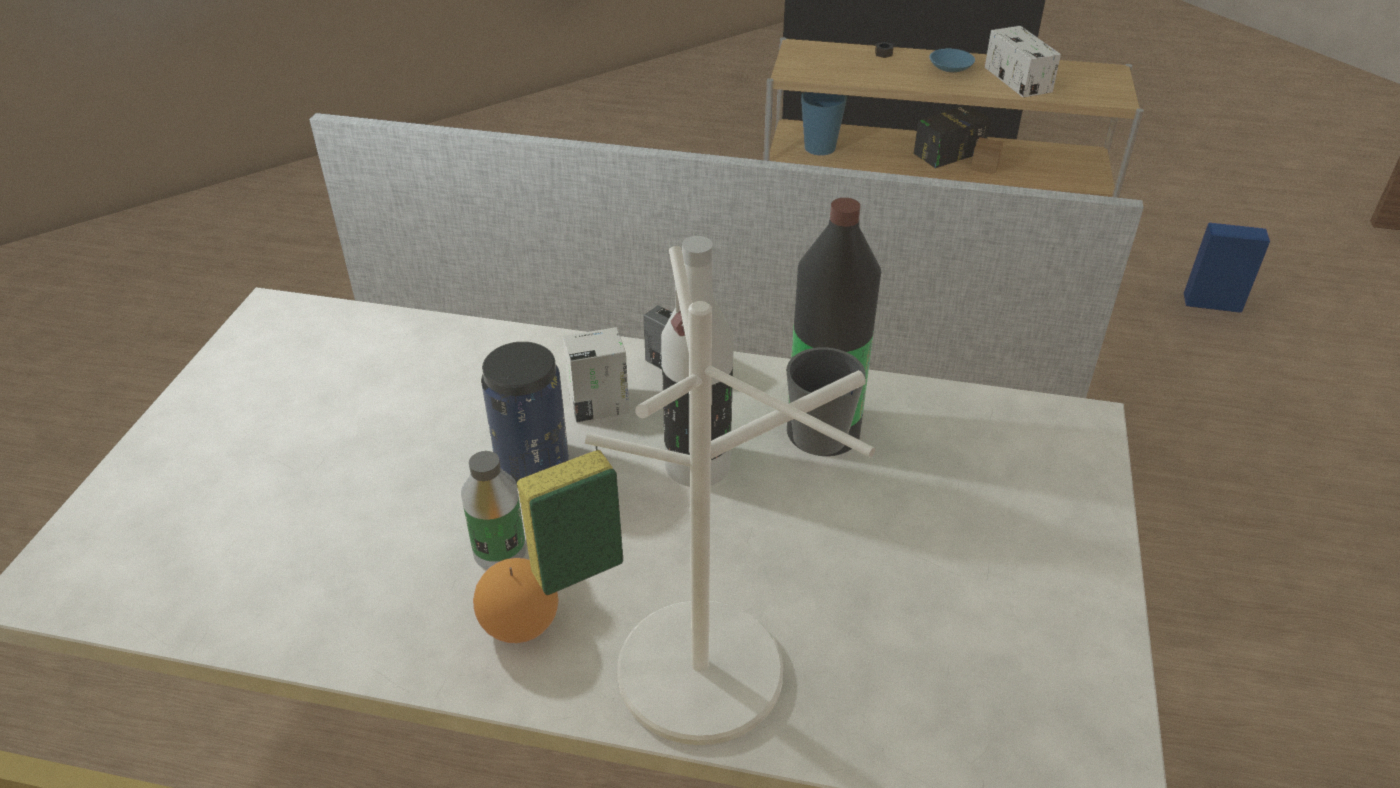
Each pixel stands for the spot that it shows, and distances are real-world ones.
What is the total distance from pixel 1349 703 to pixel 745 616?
1.554 meters

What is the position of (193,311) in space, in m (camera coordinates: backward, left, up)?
(-2.985, 1.365, 0.222)

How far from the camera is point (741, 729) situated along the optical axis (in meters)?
1.005

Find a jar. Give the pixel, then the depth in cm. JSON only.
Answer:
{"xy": [524, 408], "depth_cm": 117.2}

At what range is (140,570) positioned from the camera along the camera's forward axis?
1.161 m

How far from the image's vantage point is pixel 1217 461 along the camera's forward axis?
100.35 inches

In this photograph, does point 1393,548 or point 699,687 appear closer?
point 699,687

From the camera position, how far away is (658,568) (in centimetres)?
116.3

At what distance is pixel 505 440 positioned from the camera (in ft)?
3.960

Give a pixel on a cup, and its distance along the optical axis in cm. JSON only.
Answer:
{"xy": [832, 412], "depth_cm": 93.2}

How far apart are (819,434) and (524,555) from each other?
38.9 cm

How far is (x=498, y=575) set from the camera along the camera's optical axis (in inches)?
41.74

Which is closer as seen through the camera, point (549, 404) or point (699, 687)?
point (699, 687)

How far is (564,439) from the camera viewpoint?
1246mm

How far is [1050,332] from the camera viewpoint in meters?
1.610

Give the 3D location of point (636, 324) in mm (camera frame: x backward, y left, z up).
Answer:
(-1765, 101, 111)

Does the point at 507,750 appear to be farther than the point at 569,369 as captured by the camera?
Yes

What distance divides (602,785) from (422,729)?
354 mm

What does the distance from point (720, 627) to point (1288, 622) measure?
1.619 metres
